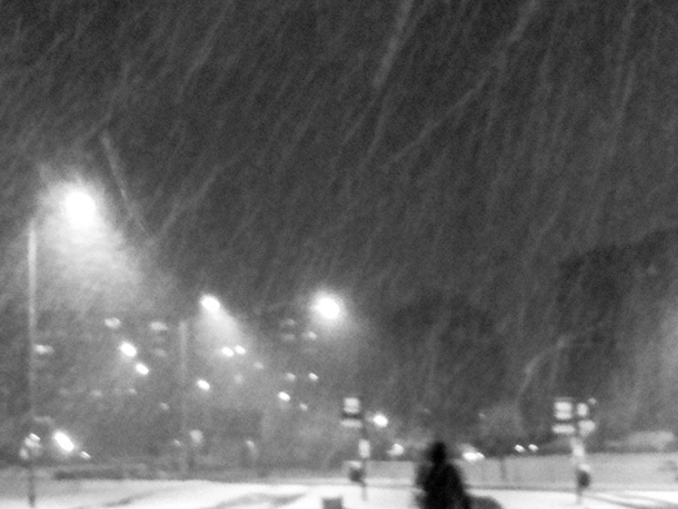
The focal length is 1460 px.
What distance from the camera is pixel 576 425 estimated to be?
3962 cm

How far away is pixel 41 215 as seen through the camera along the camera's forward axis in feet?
140

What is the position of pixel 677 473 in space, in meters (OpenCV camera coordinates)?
(14.93, 9.66, 64.27)

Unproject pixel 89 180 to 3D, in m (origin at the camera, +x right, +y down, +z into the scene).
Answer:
(-9.23, -2.75, 54.23)

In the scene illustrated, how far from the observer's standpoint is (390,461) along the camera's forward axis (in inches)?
3080

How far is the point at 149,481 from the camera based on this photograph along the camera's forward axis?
65.4 meters

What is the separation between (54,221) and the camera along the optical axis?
51.3m

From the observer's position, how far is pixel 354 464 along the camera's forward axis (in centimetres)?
5840

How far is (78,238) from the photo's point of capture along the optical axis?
6379 centimetres

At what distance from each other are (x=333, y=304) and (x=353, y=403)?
7456 millimetres

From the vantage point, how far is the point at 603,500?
4647 centimetres

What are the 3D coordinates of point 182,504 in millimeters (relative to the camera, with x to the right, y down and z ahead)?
(-4621, 7391, 43166)

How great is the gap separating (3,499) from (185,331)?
15.6m

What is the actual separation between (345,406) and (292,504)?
425 centimetres

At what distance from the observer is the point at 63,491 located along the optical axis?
52.9 meters
